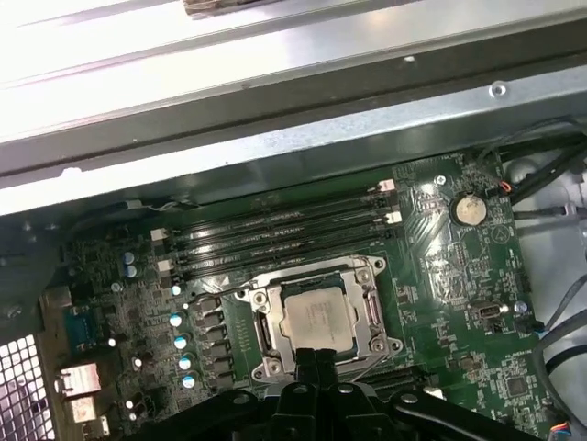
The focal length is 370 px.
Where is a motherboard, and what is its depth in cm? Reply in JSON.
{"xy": [390, 266], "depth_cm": 24.3}
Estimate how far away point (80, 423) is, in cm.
22.6
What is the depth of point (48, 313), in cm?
22.0
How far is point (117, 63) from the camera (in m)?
0.27
